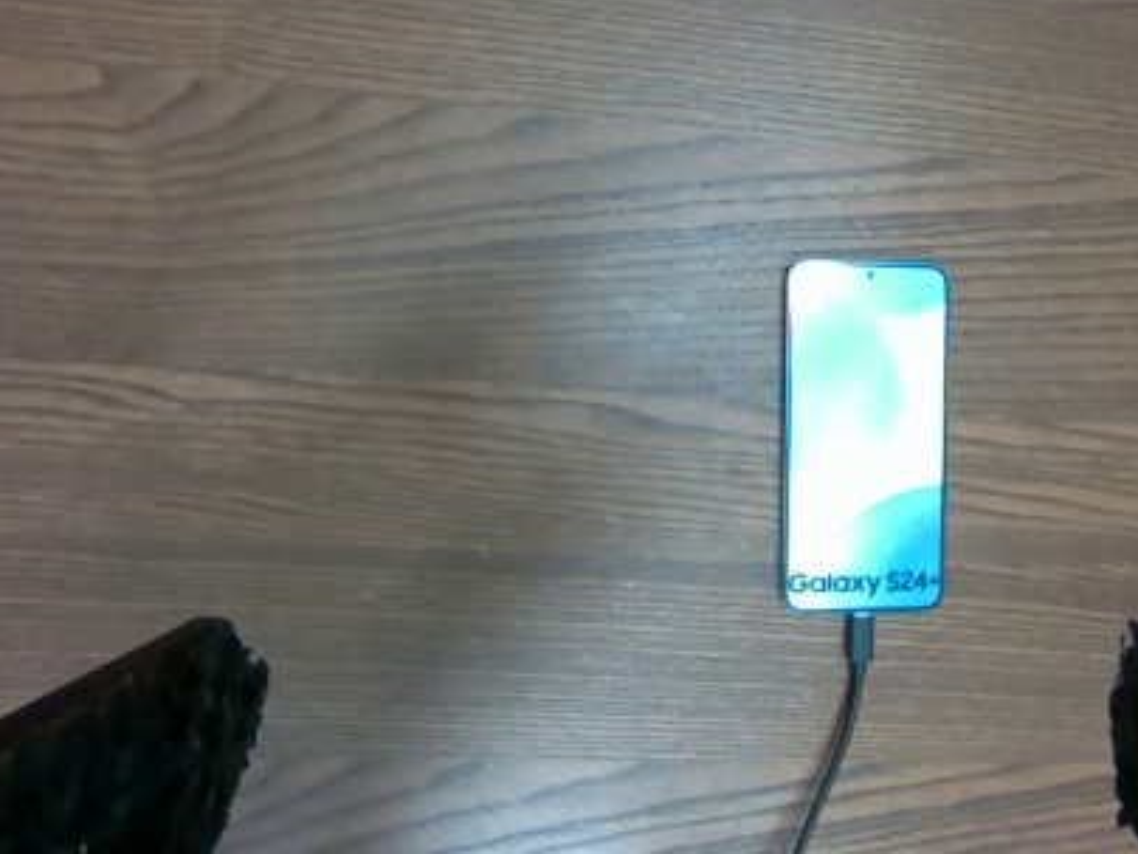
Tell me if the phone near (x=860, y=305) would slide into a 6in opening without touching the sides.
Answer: yes
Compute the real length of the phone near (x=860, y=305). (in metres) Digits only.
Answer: 0.157
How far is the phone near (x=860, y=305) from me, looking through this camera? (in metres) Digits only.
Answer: 0.415
